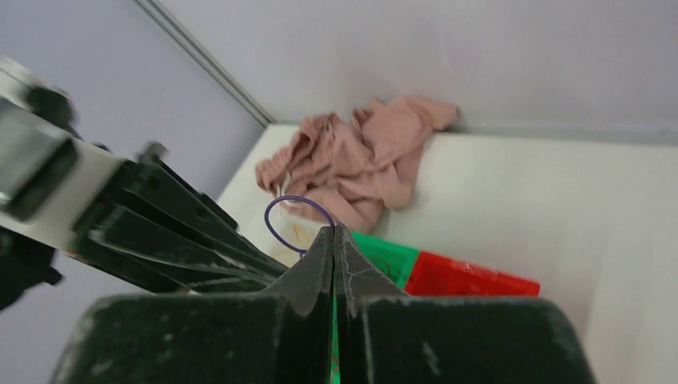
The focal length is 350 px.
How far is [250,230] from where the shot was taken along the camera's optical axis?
0.70m

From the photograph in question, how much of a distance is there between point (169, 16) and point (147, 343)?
33.85 inches

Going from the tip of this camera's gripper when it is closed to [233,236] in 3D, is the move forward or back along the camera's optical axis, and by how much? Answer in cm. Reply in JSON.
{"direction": "forward", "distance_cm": 6.8}

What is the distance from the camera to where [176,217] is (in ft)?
0.67

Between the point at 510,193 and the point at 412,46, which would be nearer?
the point at 510,193

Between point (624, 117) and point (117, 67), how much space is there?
0.85m

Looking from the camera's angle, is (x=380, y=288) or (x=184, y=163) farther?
(x=184, y=163)

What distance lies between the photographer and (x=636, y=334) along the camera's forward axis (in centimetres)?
30.6

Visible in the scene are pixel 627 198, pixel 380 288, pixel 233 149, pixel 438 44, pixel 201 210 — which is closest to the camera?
pixel 380 288

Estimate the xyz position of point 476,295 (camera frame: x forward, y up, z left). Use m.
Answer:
(0.345, -0.103, -0.139)

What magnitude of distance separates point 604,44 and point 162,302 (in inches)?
17.97

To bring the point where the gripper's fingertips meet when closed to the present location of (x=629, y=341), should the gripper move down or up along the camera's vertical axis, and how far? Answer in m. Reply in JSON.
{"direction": "down", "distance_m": 0.115}

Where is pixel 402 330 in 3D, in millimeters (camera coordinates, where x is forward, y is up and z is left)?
(32, -13, -6)

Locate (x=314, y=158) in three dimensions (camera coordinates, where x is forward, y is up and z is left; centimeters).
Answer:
(62.0, 6.3, 4.1)

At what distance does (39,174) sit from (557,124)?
53.5 cm

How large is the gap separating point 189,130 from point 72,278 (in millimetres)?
393

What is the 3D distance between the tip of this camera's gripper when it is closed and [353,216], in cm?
35.4

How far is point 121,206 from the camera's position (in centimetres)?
18.7

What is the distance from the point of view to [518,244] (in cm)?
40.4

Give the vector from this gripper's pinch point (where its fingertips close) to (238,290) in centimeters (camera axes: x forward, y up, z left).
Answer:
(7.8, -4.7, 6.3)

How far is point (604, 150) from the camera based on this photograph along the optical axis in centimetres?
40.6

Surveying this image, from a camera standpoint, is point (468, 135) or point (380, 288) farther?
point (468, 135)

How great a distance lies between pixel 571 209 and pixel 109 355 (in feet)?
1.51

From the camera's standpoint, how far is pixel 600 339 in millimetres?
317

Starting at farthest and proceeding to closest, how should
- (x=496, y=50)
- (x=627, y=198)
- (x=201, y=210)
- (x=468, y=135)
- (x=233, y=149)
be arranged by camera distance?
(x=233, y=149), (x=468, y=135), (x=496, y=50), (x=627, y=198), (x=201, y=210)

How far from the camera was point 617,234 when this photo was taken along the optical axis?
1.162ft

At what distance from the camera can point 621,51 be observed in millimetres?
346
